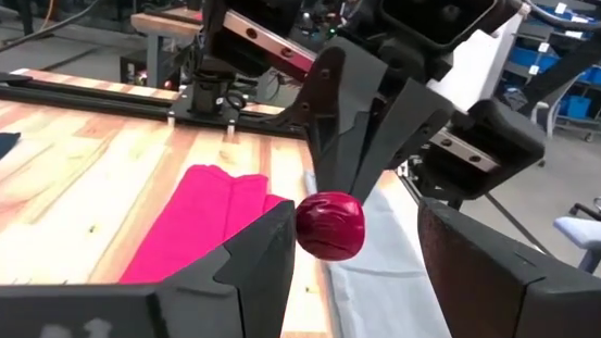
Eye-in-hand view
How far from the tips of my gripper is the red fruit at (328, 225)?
Approx. 0.009 m
